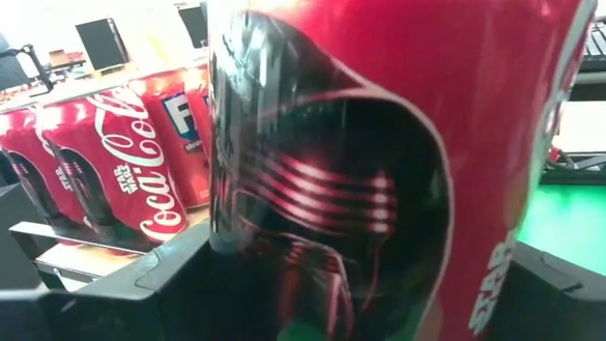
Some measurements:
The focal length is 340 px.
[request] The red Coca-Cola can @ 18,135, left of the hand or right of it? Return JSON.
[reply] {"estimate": "left"}
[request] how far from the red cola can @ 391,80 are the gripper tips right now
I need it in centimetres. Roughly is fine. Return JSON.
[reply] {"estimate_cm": 7}
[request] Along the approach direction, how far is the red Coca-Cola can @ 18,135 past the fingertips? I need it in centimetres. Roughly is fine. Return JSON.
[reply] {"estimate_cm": 13}
